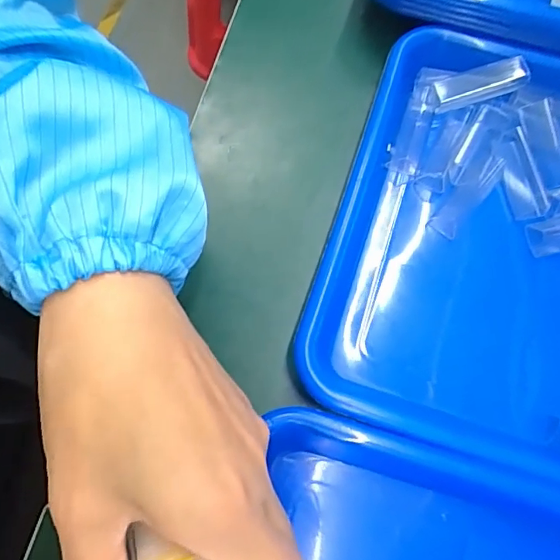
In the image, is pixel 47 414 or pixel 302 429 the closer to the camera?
pixel 47 414

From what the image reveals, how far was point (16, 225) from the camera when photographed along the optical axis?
16.8cm

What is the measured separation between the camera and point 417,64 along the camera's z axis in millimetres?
317

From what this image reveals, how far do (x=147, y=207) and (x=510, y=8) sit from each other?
271 mm

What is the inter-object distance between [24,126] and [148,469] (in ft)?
0.411

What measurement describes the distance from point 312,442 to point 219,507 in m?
0.103

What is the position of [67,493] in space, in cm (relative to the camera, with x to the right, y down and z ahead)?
(-6.9, 6.9, 16.2)

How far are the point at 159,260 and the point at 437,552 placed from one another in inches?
7.96

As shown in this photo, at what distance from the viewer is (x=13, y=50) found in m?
0.211

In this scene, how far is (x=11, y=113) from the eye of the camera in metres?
0.176

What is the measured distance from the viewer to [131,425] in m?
0.158

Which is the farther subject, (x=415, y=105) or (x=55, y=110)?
(x=415, y=105)

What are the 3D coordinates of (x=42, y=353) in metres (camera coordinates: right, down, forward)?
(-0.078, 0.024, 0.165)

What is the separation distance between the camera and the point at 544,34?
31.0cm

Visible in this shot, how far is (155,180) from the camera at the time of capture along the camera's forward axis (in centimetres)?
18.3

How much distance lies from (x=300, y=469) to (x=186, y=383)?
0.110 meters

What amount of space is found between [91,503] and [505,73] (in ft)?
1.026

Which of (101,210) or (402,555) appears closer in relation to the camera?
(101,210)

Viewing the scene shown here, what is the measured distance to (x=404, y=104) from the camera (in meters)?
0.319

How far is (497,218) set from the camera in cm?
30.6

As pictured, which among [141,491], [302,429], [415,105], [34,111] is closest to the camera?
[141,491]

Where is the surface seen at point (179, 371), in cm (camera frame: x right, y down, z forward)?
(-3.5, 3.2, 17.4)

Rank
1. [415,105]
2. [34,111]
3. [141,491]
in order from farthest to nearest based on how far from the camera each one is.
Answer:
[415,105]
[34,111]
[141,491]
